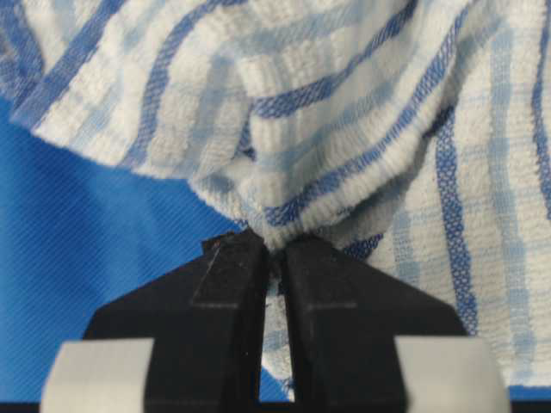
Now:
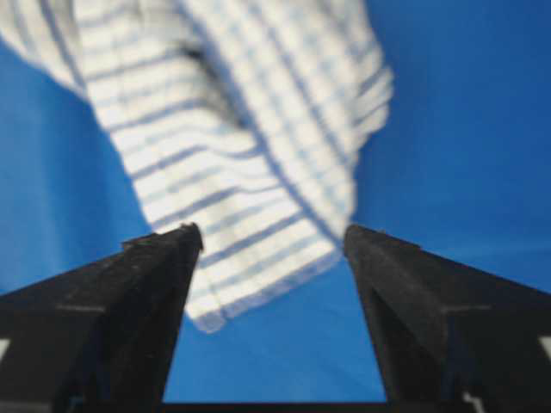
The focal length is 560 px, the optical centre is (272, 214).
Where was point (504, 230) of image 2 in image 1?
out of view
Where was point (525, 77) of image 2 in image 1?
out of view
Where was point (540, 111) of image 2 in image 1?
out of view
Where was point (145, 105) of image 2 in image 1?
out of view
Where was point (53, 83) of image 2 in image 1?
out of view
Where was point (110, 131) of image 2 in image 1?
out of view
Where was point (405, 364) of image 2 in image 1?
on the gripper
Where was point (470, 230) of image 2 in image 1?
out of view
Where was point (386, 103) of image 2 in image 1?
out of view
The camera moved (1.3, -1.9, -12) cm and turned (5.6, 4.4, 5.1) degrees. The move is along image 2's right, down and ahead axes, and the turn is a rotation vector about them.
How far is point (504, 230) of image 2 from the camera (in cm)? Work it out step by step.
Match in image 1: out of view, so can't triangulate
Depth by eye ≈ 30.2 cm
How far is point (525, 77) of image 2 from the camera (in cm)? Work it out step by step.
Match in image 1: out of view, so can't triangulate
Depth by eye ≈ 30.5 cm
